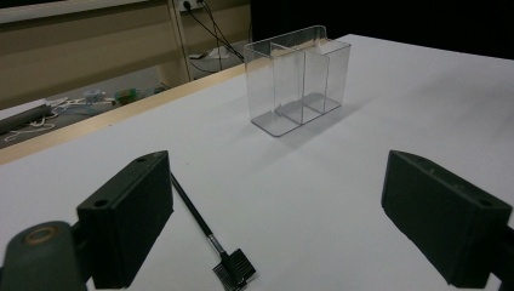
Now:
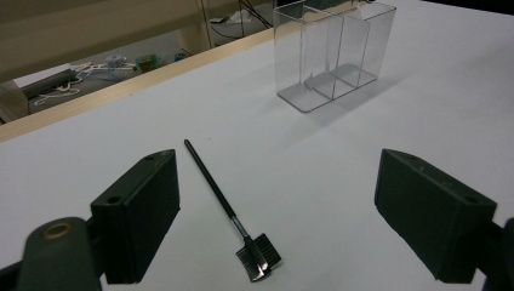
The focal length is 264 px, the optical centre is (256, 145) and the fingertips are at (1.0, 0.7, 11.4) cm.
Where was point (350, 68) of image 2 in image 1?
[317, 96]
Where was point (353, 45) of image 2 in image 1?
[316, 76]
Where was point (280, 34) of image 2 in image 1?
[251, 68]
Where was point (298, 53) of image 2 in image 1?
[268, 85]
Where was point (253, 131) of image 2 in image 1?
[229, 155]
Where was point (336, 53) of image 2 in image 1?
[302, 84]
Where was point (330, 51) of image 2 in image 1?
[296, 82]
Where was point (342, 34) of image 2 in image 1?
[305, 67]
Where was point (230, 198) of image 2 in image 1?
[206, 218]
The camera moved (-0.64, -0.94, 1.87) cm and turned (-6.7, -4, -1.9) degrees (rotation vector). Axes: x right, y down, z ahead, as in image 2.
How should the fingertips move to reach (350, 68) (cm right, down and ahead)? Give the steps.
In image 1: (317, 96)
Lens distortion: small, but the point shifts too little to triangulate reliably
Estimated depth ≈ 30.0 cm
Right of the camera = (x − centre x) × depth ÷ focal length = (350 − 256) × 30.0 ÷ 264 = 10.7 cm
Down from the camera = (y − centre y) × depth ÷ focal length = (68 − 145) × 30.0 ÷ 264 = -8.8 cm
Offset = (right, down, depth) − fingertips = (10.7, -8.8, 30.0) − (1.0, 0.7, 11.4) = (9.7, -9.5, 18.6) cm
Is that point where the fingertips would close? no
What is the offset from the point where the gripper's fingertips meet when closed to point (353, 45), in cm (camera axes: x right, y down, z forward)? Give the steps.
In image 1: (316, 76)
Lens distortion: small
Without the rotation = (316, 76) rotated by (6.7, 4, 1.9) degrees = (341, 43)
Parallax in x = 341 − 353 = -12 px
Pixels from centre = 341 − 256 = 85 px
Depth = (focal length × move right − pixels from centre × move ahead) ÷ parallax = (264 × (-0.64) − 85 × 1.87) ÷ (-12) = (-168.96 − 158.95) ÷ (-12) = -327.91 ÷ (-12) = 27.3 cm
Right of the camera ≈ 10.0 cm
Down from the camera ≈ -10.5 cm
Offset = (right, down, depth) − fingertips = (10.0, -10.5, 27.3) − (1.0, 0.7, 11.4) = (9.0, -11.2, 15.9) cm
Is that point where the fingertips would close? no
